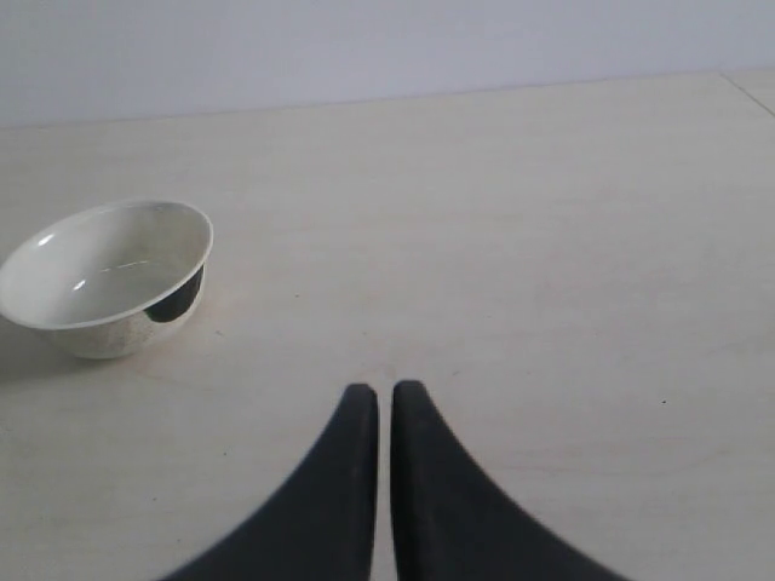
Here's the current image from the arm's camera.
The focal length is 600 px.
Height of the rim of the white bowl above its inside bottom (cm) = 4.7
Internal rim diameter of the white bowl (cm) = 11.2
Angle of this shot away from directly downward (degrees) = 50
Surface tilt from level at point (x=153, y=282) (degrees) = 12
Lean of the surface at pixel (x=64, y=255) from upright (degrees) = 11
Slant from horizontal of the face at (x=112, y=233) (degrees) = 77
